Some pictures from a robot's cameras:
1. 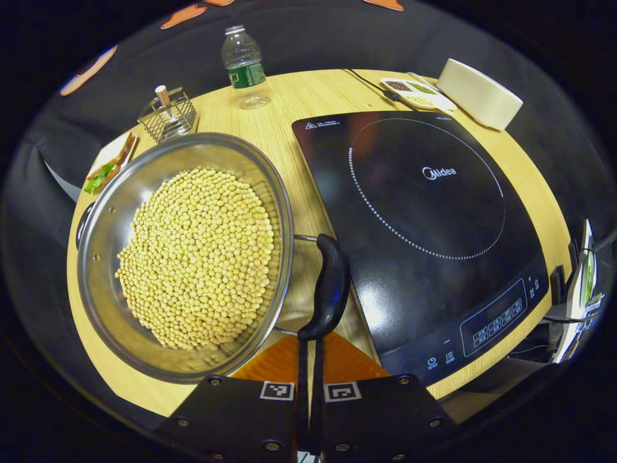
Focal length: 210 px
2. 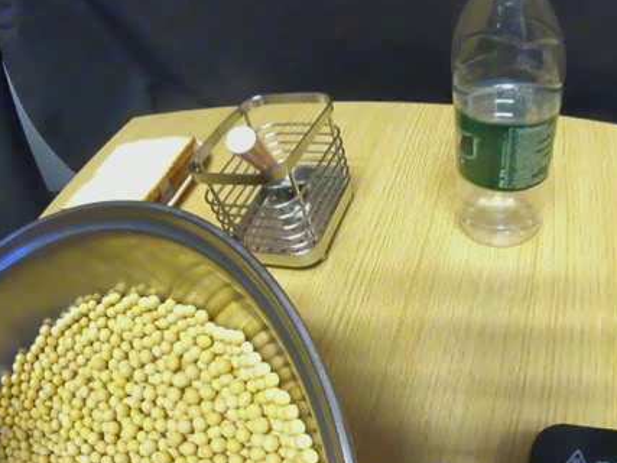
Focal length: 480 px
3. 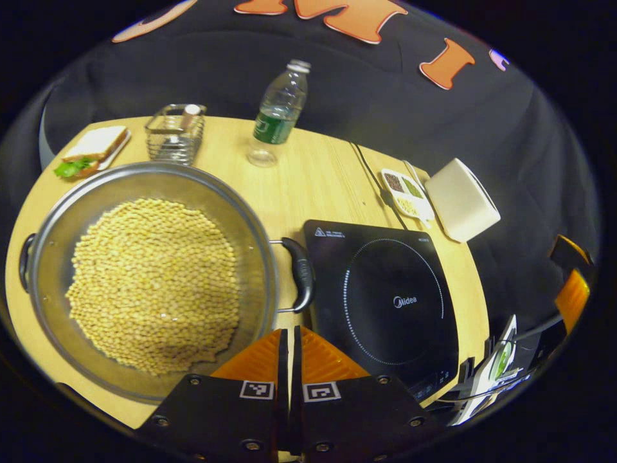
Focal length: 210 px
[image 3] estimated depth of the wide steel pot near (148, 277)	6.5 inches
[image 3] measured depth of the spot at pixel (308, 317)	8.4 inches
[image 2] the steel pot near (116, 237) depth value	7.7 inches
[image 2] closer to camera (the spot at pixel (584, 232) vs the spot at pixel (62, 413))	The spot at pixel (62, 413)
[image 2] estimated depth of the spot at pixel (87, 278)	8.5 inches
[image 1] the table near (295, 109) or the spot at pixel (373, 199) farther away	The table near (295, 109)
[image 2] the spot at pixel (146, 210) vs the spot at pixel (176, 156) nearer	The spot at pixel (146, 210)
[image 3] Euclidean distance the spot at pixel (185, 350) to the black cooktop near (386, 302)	8.8 inches
